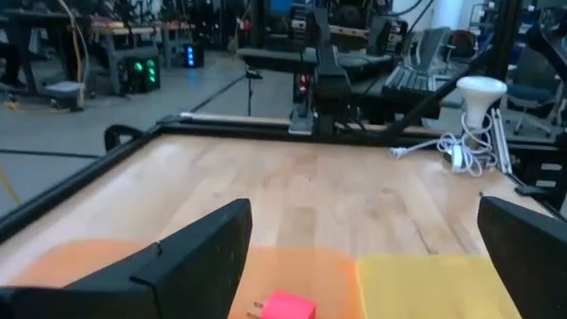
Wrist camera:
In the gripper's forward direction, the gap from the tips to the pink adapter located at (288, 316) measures 0.115 metres.
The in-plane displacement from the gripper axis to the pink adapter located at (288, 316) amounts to 0.045 metres left and 0.164 metres down.
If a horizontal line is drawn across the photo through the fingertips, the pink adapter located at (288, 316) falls below it.
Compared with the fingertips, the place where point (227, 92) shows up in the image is higher.
